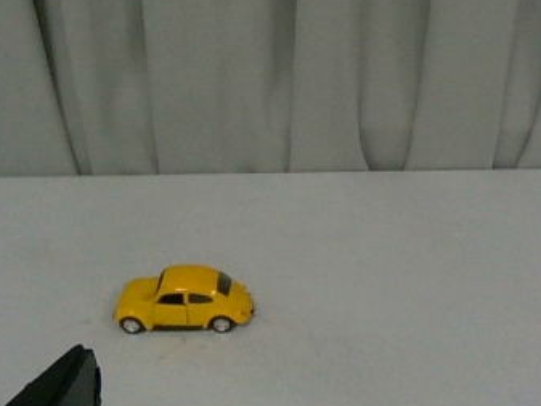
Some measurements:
lens-to-spot at pixel (382, 175) distance: 673 mm.
Euclidean distance the spot at pixel (278, 236) to the spot at pixel (172, 336): 162 mm.
true distance the spot at pixel (329, 235) to the spot at pixel (289, 395): 206 mm.
the spot at pixel (482, 145) depth estimate: 635 mm.
